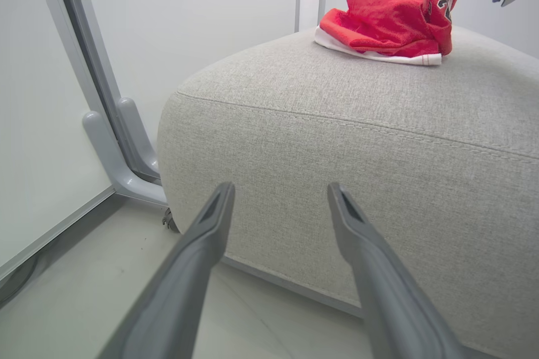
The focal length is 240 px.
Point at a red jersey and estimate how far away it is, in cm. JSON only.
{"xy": [388, 29], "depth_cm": 26.1}
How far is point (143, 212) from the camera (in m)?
0.573
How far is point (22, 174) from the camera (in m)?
0.371
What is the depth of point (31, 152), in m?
0.378
